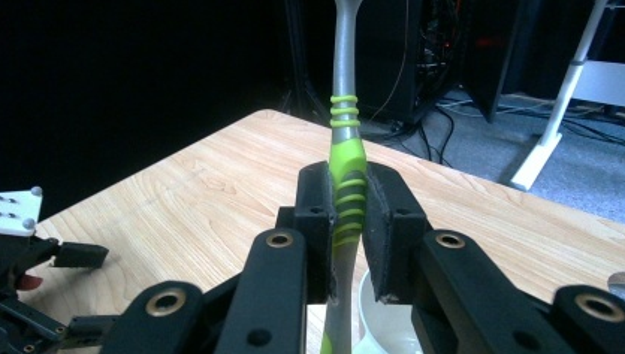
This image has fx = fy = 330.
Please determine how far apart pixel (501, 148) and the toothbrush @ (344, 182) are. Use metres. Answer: 1.672
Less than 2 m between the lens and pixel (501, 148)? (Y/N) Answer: Y
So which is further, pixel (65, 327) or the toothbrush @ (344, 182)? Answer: pixel (65, 327)
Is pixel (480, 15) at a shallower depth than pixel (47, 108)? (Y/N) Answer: N
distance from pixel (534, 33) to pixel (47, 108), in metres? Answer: 2.137
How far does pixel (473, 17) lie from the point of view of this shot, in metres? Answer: 1.674
